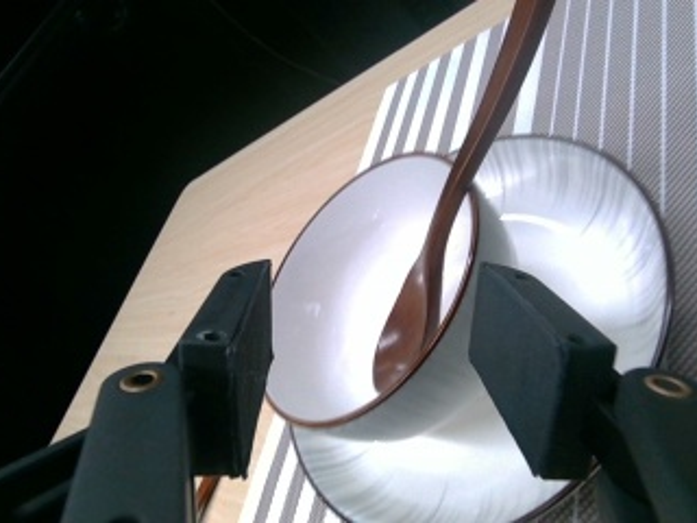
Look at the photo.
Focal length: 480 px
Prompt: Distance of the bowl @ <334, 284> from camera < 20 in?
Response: yes

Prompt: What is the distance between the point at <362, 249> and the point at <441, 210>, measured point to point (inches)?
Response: 2.6 in

